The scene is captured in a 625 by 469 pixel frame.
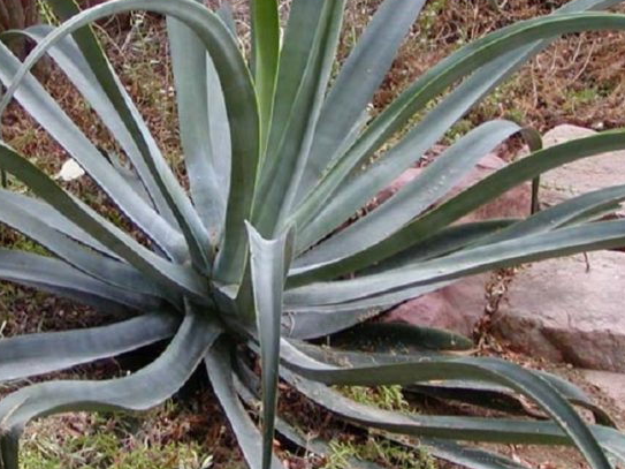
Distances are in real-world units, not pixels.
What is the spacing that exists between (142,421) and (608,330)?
119 centimetres

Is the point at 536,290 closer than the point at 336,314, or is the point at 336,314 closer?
the point at 336,314

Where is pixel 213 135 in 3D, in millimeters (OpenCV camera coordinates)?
(-219, -219, 2727)

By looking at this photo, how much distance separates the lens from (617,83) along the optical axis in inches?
166

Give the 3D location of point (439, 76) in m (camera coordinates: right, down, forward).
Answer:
(0.23, -0.29, 2.27)

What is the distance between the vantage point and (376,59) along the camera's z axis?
2668 mm

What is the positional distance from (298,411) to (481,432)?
41cm

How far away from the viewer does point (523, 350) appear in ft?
9.93

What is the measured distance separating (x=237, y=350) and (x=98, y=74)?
0.61m

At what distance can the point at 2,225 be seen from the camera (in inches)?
111

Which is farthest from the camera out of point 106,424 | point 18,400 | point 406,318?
point 406,318

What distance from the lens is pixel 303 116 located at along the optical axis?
2.26 meters

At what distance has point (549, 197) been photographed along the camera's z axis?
11.1 feet

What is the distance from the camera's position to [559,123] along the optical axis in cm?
395

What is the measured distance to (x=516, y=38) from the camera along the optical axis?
6.96ft

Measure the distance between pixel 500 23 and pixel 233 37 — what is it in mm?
2514

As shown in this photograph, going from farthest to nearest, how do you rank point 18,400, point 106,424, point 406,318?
point 406,318 > point 106,424 > point 18,400

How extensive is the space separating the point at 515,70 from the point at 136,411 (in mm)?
1173

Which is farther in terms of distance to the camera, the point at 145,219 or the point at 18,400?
the point at 145,219

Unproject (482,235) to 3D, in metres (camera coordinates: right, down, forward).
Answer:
(0.35, 0.00, 2.61)

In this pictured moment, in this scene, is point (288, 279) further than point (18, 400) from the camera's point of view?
Yes

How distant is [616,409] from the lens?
2.87m

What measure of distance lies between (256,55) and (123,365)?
68 centimetres
